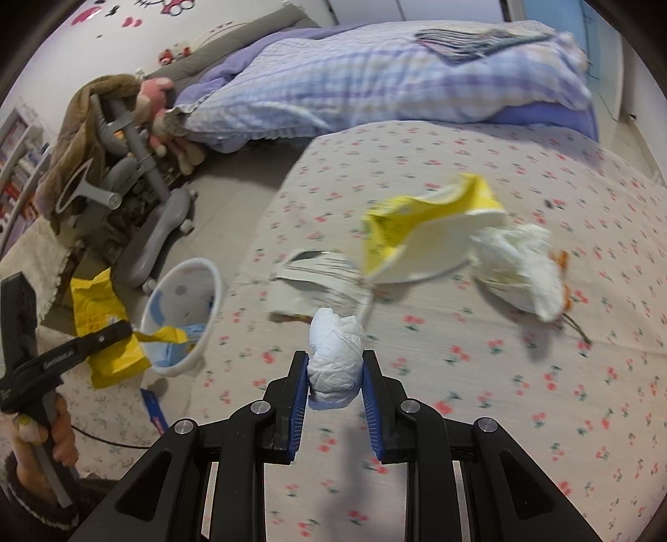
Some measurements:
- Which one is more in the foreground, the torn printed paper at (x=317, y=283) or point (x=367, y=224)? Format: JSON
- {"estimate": "point (x=367, y=224)"}
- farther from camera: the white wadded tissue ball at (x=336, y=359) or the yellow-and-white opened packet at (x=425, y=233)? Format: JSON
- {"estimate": "yellow-and-white opened packet"}
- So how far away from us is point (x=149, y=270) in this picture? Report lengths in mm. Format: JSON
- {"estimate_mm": 903}
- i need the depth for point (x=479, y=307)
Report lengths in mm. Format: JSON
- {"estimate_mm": 178}
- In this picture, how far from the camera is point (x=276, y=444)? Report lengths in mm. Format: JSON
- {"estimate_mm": 63}
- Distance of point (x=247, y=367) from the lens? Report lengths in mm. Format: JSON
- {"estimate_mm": 224}
